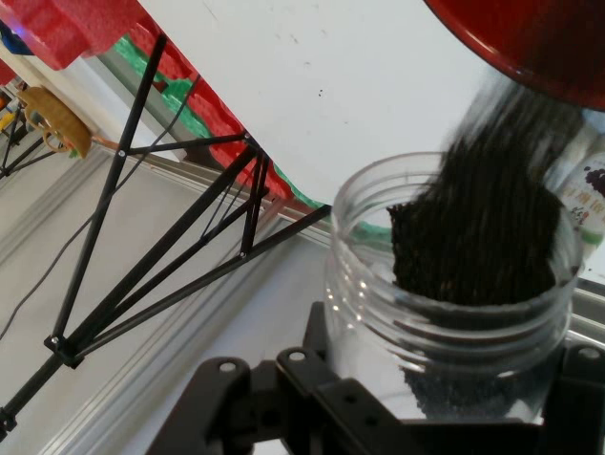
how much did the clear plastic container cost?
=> i can't tell its price from a photo.
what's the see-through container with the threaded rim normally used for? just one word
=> storage
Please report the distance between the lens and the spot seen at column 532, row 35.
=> 237 mm.
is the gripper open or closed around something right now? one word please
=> open
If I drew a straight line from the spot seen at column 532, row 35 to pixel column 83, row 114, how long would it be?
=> 1813 mm.
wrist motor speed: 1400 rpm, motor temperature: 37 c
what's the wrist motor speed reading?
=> 1400 rpm
